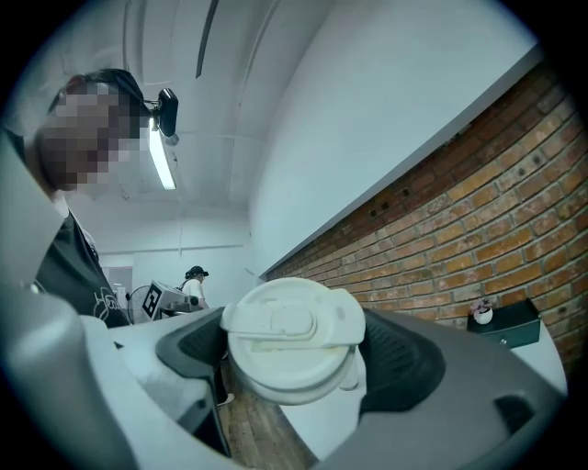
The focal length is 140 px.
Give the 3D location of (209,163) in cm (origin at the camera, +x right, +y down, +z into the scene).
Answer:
(-131.7, -118.0, 183.4)

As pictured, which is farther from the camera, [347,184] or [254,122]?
[254,122]

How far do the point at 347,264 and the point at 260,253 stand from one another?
63.44 inches

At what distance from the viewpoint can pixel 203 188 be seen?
2.257 meters

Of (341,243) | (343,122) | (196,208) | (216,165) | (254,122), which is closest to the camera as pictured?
(343,122)

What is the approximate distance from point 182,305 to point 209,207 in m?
3.015

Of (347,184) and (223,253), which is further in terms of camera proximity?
(223,253)

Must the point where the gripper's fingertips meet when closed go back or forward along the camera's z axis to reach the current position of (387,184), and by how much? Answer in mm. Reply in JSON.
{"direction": "forward", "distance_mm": 399}

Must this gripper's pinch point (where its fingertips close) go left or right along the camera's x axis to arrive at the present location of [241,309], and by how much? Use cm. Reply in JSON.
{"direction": "left", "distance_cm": 2.7}

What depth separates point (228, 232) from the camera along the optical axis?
2.637 meters

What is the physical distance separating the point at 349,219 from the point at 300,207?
0.377m

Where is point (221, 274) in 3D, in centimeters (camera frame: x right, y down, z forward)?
(-129.6, 65.8, 230.2)

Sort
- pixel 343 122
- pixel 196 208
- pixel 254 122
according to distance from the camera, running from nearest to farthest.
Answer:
pixel 343 122 < pixel 254 122 < pixel 196 208

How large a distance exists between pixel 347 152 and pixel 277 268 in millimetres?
1659

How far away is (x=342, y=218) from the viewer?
30.10 inches

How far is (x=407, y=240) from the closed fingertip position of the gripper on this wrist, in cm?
63.4

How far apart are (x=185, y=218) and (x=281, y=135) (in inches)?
94.33

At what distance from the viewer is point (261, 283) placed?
249.6 centimetres

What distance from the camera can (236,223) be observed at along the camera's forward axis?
9.128 ft

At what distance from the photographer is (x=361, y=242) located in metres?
0.722

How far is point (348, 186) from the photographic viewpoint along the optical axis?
24.08 inches

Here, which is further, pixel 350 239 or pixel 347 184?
pixel 350 239

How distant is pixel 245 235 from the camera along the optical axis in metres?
2.782

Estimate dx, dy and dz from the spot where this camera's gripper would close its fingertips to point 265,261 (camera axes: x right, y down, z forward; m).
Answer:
(-0.380, 0.265, 1.799)

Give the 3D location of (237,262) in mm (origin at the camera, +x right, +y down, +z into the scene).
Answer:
(-1066, 466, 2509)

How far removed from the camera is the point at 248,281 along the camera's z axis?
246.2cm

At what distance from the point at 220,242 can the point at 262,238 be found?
1076 mm
